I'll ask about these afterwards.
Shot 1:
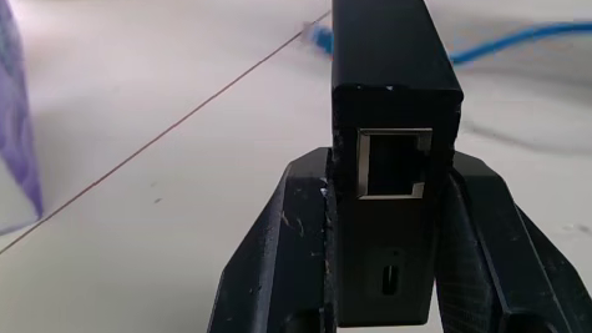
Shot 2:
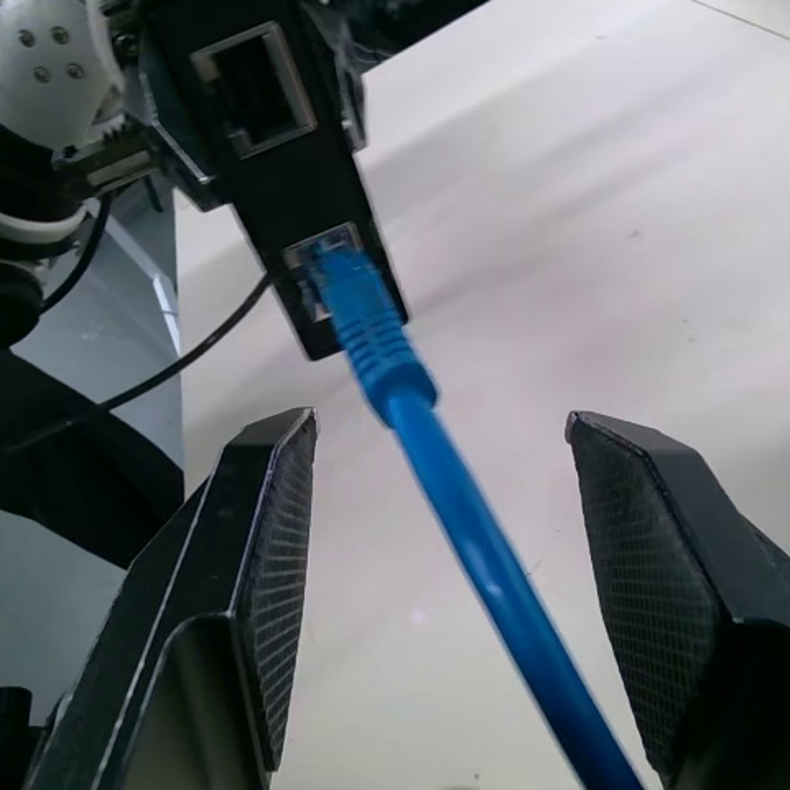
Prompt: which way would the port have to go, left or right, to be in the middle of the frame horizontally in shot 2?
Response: right

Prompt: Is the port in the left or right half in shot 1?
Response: right

